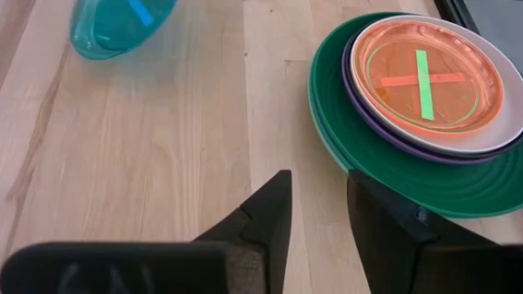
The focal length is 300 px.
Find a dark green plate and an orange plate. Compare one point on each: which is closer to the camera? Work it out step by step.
Dark green plate: at (481, 183), depth ≈ 27.4 cm
Orange plate: at (426, 72), depth ≈ 32.8 cm
Compare the depths: 27.4 < 32.8
Closer to the camera: dark green plate
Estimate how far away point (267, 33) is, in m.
0.384
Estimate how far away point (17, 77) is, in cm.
29.8
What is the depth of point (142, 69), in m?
0.327
